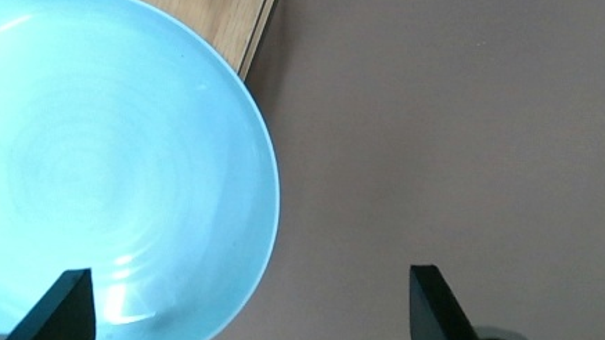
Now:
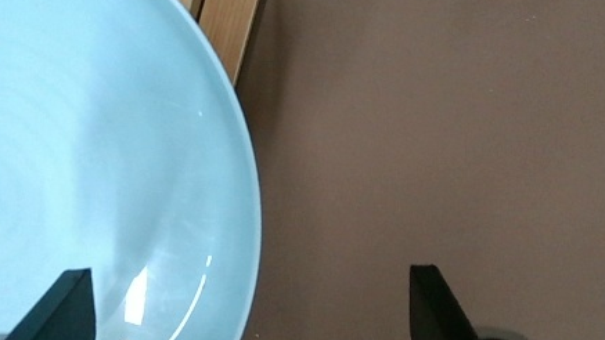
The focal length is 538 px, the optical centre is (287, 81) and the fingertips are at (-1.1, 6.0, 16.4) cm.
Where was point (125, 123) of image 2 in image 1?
[193, 144]
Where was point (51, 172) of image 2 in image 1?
[141, 170]
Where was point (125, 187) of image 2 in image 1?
[188, 178]
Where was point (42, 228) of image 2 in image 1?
[133, 205]
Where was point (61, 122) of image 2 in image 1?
[148, 136]
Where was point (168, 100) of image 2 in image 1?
[218, 125]
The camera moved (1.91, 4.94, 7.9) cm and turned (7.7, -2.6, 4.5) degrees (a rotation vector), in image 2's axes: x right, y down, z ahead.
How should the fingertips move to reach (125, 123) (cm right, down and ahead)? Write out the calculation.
In image 1: (193, 144)
Lens distortion: small
Corrected for the turn = (193, 144) rotated by (-7.7, 2.6, -4.5) degrees = (224, 225)
Parallax in y = 225 - 123 = 102 px
Pixels from centre = 225 - 81 = 144 px
Depth = (focal length * move down - pixels from centre * move ahead) / parallax = (538 * 4.94 - 144 * 7.9) / 102 = (2657.72 - 1137.6) / 102 = 1520.12 / 102 = 14.9 cm
Right of the camera = (x - centre x) * depth / focal length = (125 - 287) * 14.9 / 538 = -4.5 cm
Down from the camera = (y - centre y) * depth / focal length = (123 - 81) * 14.9 / 538 = 1.2 cm
From the fingertips = (right, down, depth) - fingertips = (-4.5, 1.2, 14.9) - (-1.1, 6.0, 16.4) = (-3.4, -4.8, -1.5) cm
Is that point where the fingertips would close? no
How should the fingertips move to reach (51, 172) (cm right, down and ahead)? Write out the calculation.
In image 1: (141, 170)
Lens distortion: small
Corrected for the turn = (141, 170) rotated by (-7.7, 2.6, -4.5) degrees = (173, 256)
Parallax in x = 173 - 51 = 122 px
Pixels from centre = 173 - 287 = -114 px
Depth = (focal length * move right - pixels from centre * move ahead) / parallax = (538 * 1.91 - (-114) * 7.9) / 122 = (1027.58 - (-900.6)) / 122 = 1928.18 / 122 = 15.8 cm
Right of the camera = (x - centre x) * depth / focal length = (51 - 287) * 15.8 / 538 = -6.9 cm
Down from the camera = (y - centre y) * depth / focal length = (172 - 81) * 15.8 / 538 = 2.7 cm
From the fingertips = (right, down, depth) - fingertips = (-6.9, 2.7, 15.8) - (-1.1, 6.0, 16.4) = (-5.8, -3.3, -0.6) cm
Is that point where the fingertips would close? no
